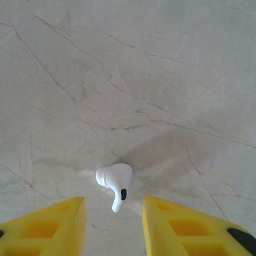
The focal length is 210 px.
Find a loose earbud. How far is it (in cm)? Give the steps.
Pixel: (113, 178)
Edge pixels: (111, 165), (121, 203)
Apparent span = √((121 - 111)² + (203 - 165)²) = 39 px
True span ≈ 2.3 cm
Depth = focal length × true span / apparent span = 210 × 2.3 / 39 = 12.4 cm
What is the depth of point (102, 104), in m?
0.123
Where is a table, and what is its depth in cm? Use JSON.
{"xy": [102, 80], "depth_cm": 12.0}
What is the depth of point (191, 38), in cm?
10.7
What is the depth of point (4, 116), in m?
0.138
